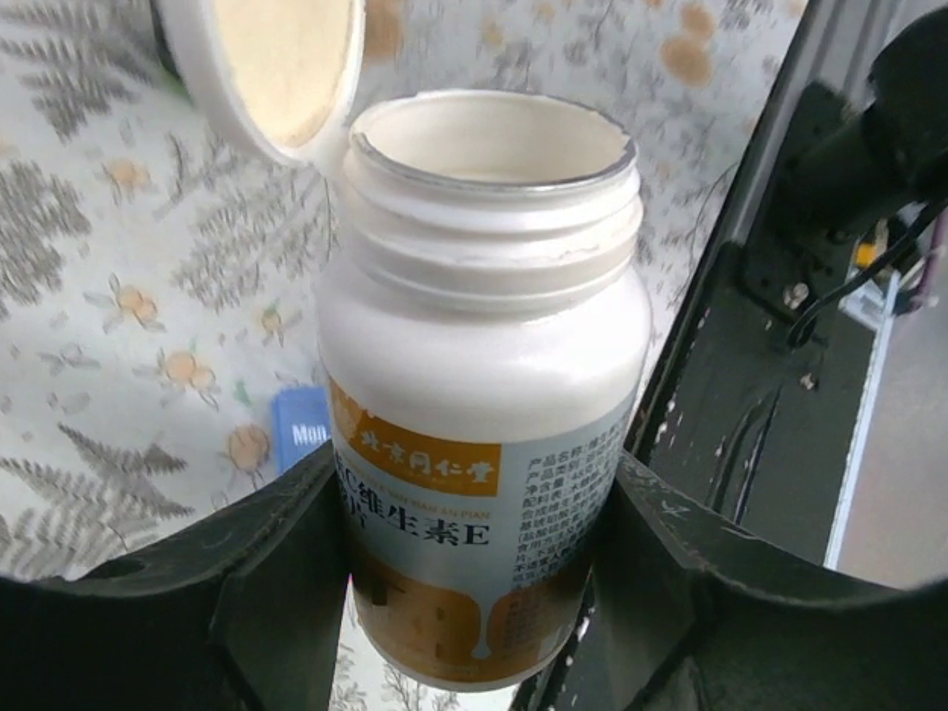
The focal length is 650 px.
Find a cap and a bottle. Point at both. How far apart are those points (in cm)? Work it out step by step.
Cap: at (278, 111), depth: about 7.7 cm
Bottle: at (484, 314), depth: about 7.6 cm
Gap across the image: about 3.5 cm
Depth gap = 7.7 - 7.6 = 0.1 cm
Total distance = sqrt(gap across the image^2 + depth gap^2) = sqrt(3.5^2 + 0.1^2) = 3.5 cm
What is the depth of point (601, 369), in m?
0.083
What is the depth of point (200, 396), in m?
0.275
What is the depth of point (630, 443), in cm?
34.3
